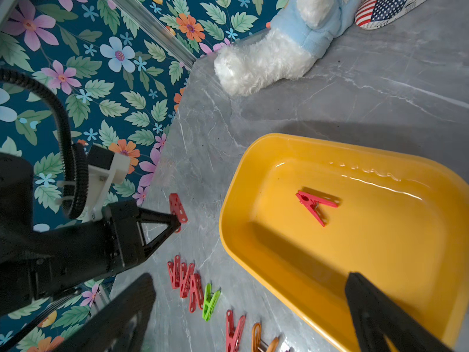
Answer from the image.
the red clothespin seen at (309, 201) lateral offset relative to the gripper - right 9cm
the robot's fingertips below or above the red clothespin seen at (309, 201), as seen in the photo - below
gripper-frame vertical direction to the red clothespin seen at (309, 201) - down
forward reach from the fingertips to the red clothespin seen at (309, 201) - 16cm
